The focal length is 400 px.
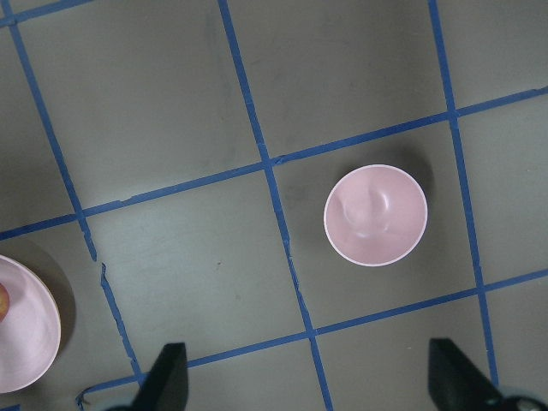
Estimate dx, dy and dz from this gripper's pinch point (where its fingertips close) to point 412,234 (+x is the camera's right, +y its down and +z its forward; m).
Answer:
(0.152, -0.025, 0.315)

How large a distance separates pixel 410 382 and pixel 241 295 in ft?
0.894

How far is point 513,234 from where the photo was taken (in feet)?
1.720

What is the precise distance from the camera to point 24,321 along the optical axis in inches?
20.68

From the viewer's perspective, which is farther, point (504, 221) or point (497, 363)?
point (497, 363)

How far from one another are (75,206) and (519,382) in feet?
2.157

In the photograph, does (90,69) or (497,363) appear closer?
(90,69)

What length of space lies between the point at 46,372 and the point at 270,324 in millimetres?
315

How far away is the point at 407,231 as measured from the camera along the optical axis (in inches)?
19.05

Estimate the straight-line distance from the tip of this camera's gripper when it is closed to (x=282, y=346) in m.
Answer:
0.410

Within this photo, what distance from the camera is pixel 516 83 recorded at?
0.485 metres

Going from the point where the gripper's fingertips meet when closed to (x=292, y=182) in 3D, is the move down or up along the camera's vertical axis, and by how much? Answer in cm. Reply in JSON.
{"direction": "up", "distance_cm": 8.8}

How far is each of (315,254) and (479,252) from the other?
0.218 m

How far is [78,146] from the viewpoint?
1.596ft

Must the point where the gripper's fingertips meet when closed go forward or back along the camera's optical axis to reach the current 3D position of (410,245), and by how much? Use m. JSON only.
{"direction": "forward", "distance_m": 0.313}

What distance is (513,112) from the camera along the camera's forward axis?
19.39 inches

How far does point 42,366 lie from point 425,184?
0.553 m

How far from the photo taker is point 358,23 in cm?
46.7

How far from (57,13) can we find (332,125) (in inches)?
13.60

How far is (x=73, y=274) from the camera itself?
0.519 metres

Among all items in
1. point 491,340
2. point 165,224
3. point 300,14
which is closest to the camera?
point 300,14

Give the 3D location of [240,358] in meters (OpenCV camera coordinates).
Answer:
(-0.048, 0.209, 0.549)

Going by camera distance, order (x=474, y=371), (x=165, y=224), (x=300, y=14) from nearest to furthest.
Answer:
(x=474, y=371), (x=300, y=14), (x=165, y=224)

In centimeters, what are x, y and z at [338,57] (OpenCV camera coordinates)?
(7.6, -17.8, 47.4)

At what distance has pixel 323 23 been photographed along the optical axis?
0.466m

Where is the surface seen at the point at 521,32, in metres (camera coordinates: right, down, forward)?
(0.296, -0.208, 0.474)

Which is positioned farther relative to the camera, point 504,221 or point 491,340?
point 491,340
